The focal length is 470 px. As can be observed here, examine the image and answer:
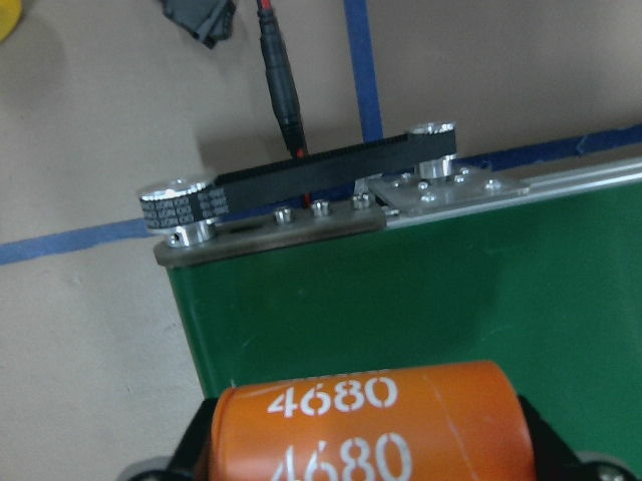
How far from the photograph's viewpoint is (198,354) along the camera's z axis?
173 mm

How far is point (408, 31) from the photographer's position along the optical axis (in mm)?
212

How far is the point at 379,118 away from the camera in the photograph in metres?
0.222

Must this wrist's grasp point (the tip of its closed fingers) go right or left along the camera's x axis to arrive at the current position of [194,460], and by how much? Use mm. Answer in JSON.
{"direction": "left", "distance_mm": 44}

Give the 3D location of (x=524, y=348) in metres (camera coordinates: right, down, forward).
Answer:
(0.081, 0.043, 0.187)

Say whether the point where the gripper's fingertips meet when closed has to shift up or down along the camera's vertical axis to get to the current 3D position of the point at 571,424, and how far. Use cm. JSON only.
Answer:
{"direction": "down", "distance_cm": 2.2}

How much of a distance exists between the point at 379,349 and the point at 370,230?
48 mm

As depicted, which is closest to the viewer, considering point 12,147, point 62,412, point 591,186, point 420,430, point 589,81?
point 420,430

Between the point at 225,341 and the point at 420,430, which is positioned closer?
the point at 420,430

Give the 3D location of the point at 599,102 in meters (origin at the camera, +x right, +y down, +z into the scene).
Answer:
(0.138, -0.070, 0.232)

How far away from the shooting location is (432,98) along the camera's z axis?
222 millimetres

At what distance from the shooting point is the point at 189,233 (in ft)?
0.517

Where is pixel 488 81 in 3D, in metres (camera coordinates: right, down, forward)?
(0.079, -0.077, 0.222)

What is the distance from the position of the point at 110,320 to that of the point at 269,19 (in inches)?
6.49

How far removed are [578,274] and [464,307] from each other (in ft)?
0.152

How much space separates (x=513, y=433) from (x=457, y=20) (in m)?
0.179

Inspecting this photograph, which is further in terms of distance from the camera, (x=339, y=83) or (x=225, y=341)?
(x=339, y=83)

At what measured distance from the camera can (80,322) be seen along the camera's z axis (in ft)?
0.776

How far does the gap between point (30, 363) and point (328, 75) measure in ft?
0.686

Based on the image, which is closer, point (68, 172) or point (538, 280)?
point (538, 280)

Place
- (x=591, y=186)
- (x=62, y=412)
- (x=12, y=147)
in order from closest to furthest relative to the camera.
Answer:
(x=591, y=186) → (x=12, y=147) → (x=62, y=412)

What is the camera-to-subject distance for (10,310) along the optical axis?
0.755 feet

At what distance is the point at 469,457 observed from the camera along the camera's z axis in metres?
0.111

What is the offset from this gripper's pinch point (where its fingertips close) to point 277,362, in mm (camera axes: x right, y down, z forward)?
(-30, -12, 15)

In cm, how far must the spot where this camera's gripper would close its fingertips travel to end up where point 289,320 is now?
4.0

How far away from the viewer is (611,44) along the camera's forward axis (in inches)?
8.81

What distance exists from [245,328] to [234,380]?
0.022 meters
